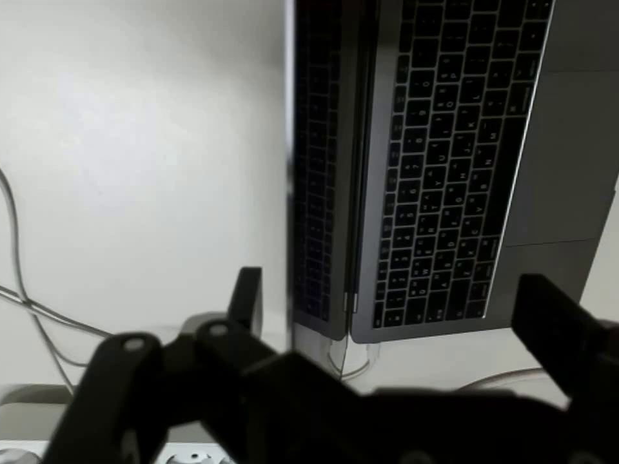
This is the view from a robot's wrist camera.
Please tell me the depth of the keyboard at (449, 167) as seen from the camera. About 0.353 m from the camera.
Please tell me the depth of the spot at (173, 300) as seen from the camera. About 0.369 m from the camera.
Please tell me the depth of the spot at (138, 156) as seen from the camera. About 0.317 m from the camera.
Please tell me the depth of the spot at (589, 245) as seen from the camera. About 0.413 m from the camera.
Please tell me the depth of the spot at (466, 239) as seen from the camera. About 0.384 m from the camera.
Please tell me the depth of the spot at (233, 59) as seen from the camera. About 0.301 m from the camera.
